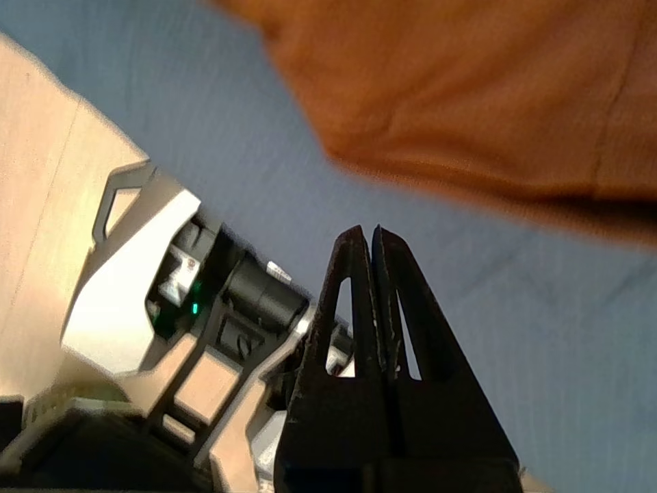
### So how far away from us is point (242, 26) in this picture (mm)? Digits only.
164

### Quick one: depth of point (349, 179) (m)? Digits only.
0.182

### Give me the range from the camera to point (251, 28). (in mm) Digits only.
163

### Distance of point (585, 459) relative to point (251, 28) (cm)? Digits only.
24.3

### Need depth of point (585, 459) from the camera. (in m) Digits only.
0.209

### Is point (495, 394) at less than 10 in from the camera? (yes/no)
yes

